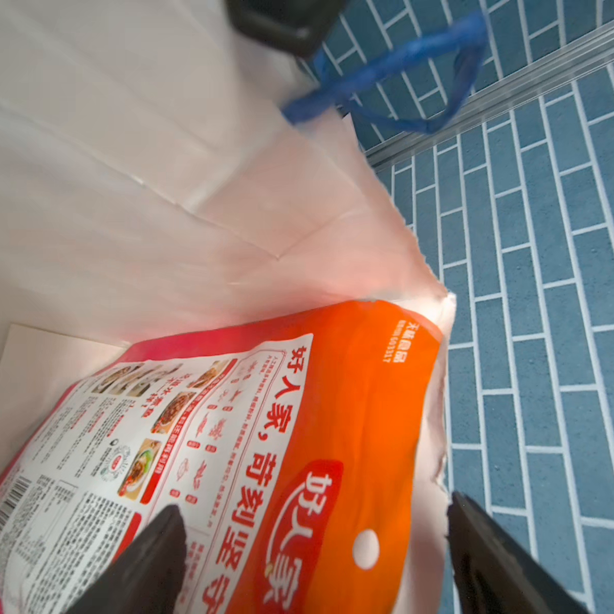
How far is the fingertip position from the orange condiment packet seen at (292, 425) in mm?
about 25 millimetres

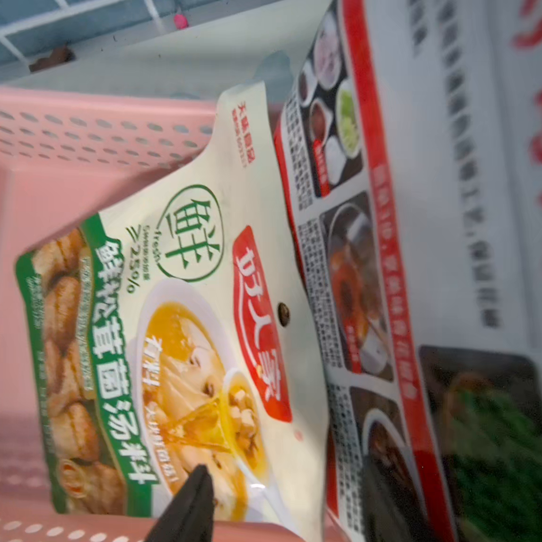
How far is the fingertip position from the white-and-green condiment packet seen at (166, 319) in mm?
about 98 millimetres

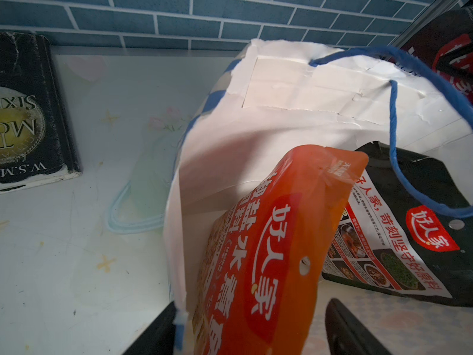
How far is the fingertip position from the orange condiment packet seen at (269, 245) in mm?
about 26 millimetres

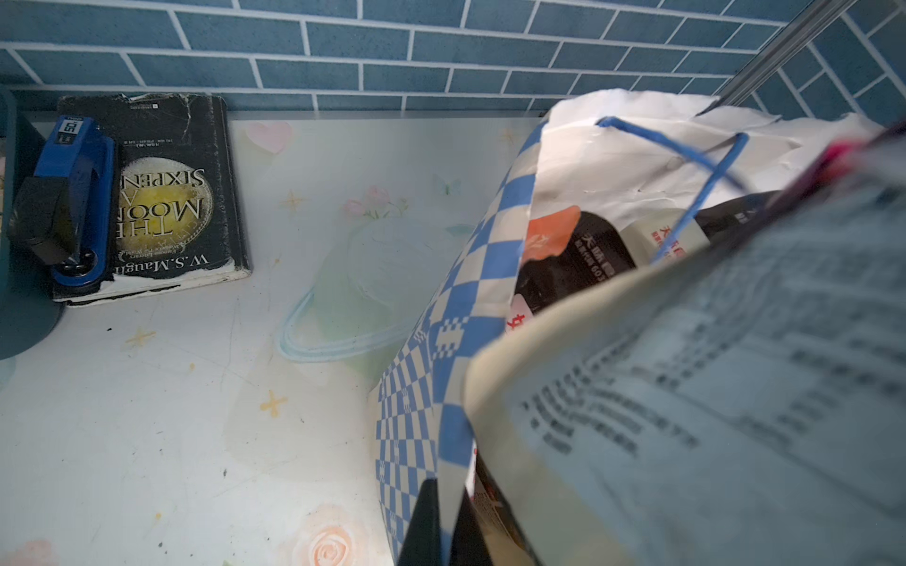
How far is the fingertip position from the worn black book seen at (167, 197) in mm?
about 390 millimetres

